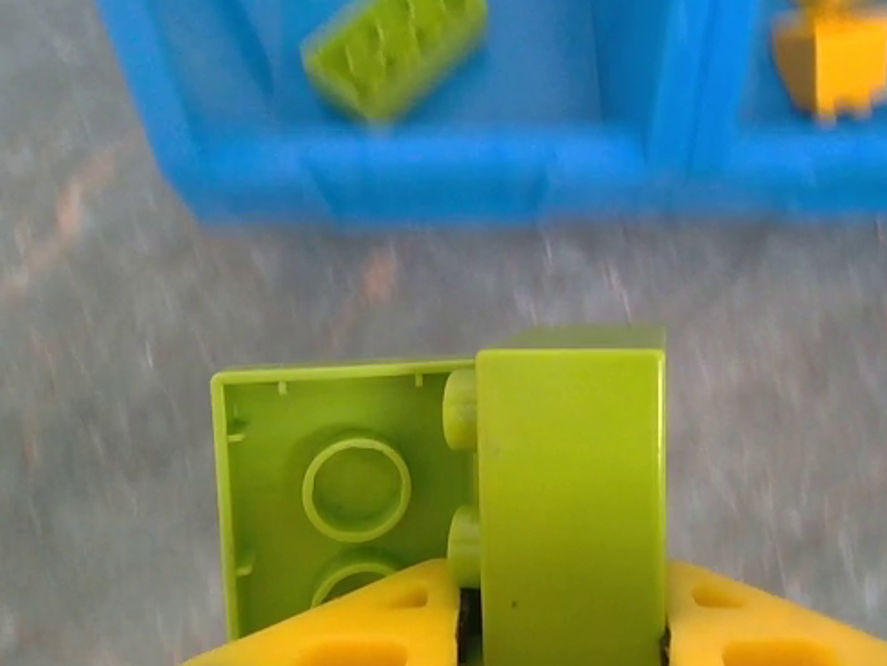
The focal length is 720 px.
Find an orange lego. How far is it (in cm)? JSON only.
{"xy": [833, 57], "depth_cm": 26.7}
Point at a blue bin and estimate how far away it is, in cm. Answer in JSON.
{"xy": [619, 39], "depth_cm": 25.3}
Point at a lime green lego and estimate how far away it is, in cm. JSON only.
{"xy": [401, 39], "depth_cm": 25.8}
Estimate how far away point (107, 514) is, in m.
0.23
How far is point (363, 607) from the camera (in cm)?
7.6
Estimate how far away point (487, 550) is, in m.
0.08
